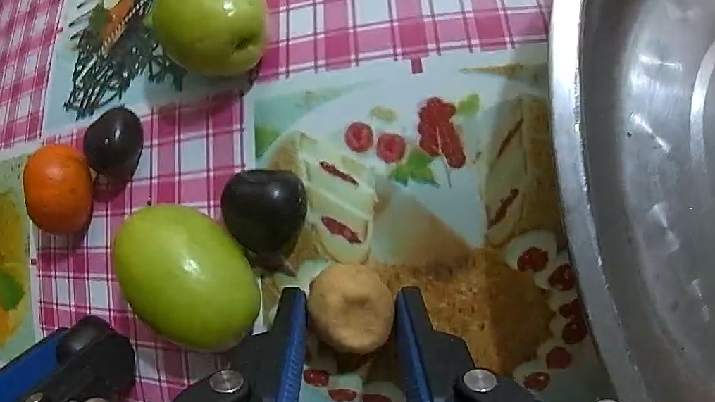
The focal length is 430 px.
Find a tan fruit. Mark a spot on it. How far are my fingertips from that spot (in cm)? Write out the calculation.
Where the fingertips would meet: pixel (349, 309), depth ≈ 12.9 cm
Tan fruit: pixel (350, 308), depth ≈ 12.1 cm
Forward = object depth - fingertip depth = 12.1 - 12.9 = -0.8 cm
Right of the fingertips ≈ 0.0 cm
Down from the fingertips ≈ -0.2 cm
Total distance = sqrt(forward^2 + right^2 + down^2) = sqrt((-0.8)^2 + 0.0^2 + (-0.2)^2) = 0.8 cm
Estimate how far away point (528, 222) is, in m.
0.123
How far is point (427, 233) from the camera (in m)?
0.131
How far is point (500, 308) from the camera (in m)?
0.122
